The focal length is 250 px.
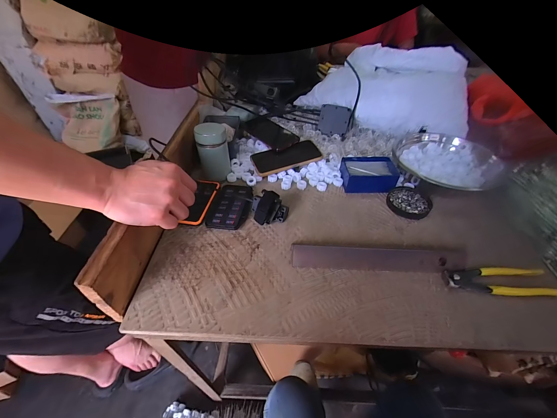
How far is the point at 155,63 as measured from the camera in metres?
0.798

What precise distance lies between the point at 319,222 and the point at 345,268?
0.113m

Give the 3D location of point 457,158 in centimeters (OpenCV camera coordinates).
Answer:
(43.7, -12.3, 61.2)

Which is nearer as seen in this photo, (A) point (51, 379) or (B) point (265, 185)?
(B) point (265, 185)

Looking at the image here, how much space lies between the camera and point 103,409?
2.910 feet

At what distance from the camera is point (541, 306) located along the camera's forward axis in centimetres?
39.0

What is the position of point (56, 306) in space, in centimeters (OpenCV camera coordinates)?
(-40.6, 17.8, 45.9)

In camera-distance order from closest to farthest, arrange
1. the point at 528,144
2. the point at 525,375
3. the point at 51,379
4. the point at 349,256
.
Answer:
1. the point at 349,256
2. the point at 528,144
3. the point at 525,375
4. the point at 51,379

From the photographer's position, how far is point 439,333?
0.348m

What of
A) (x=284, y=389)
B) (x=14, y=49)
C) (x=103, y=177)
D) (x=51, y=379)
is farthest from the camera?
(x=14, y=49)

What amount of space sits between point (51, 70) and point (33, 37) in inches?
7.69

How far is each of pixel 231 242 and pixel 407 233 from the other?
336 mm

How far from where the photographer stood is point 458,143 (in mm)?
593

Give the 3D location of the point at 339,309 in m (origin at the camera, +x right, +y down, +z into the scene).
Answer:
(0.090, 0.149, 0.371)

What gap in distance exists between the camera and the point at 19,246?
42.6 cm

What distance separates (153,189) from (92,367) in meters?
0.885

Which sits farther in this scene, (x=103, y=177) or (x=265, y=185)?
(x=265, y=185)

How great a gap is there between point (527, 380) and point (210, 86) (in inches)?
54.90

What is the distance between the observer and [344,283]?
402 mm

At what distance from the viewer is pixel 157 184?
35.4cm

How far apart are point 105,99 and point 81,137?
1.166ft

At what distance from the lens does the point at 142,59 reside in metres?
0.795

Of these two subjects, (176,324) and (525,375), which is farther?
(525,375)
